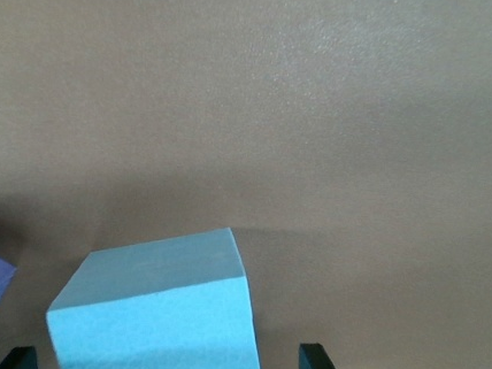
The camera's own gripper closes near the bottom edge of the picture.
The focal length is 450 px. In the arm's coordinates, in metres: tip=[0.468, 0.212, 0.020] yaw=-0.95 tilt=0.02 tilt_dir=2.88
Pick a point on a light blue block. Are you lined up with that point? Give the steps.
Light blue block: pixel (161, 363)
Where the gripper would land: (168, 353)
Offset right in the picture ≈ 0.000 m
Offset up in the picture ≈ 0.014 m, after correcting for the viewing angle (in raw pixels, the point is below the landing spot)
Picture right, in the arm's axes = (cos(yaw), sin(yaw)) = (cos(-0.95), sin(-0.95)) = (0.582, -0.813)
Picture up, in the arm's axes = (-sin(yaw), cos(yaw)) = (0.813, 0.582)
Move = offset right × picture right + offset up × picture up = 0.000 × (0.582, -0.813) + 0.014 × (0.813, 0.582) = (0.011, 0.008) m
New position = tip + move = (0.468, 0.212) + (0.011, 0.008) = (0.479, 0.220) m
Distance to move = √(0.011² + 0.008²) = 0.014 m
Lined up (within 0.02 m)? 0.014 < 0.02, so yes
